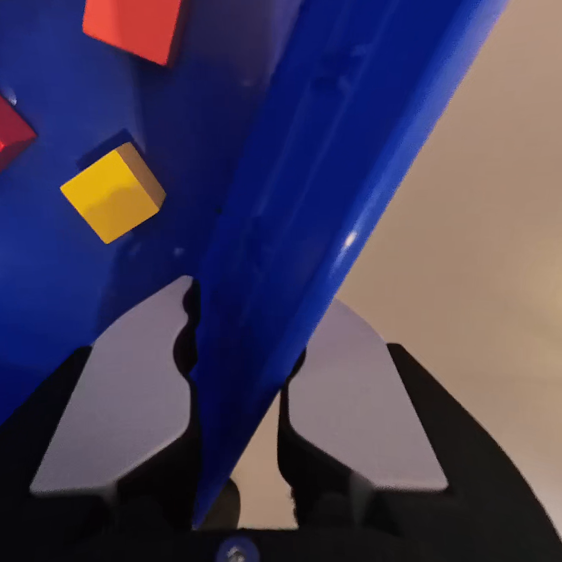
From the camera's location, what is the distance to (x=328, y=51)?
0.349 feet

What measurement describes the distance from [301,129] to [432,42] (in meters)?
0.045

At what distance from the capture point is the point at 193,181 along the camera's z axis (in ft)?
0.515

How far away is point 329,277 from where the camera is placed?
8.0cm

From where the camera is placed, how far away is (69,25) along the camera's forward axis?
0.129 metres

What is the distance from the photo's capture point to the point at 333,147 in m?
0.089

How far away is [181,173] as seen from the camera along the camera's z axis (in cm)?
15.5

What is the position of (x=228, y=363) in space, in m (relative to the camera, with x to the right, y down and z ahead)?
(-0.017, 0.026, 0.114)

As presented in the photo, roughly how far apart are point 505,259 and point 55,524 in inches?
8.35

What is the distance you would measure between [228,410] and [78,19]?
0.142m

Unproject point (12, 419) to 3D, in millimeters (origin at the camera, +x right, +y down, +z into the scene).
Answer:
(-54, 28, 68)

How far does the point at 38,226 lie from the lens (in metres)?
0.154

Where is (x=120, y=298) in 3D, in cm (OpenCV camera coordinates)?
(-7.9, 0.9, 17.4)

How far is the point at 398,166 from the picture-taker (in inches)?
2.85

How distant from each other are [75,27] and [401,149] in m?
0.129

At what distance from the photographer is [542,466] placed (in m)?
0.282
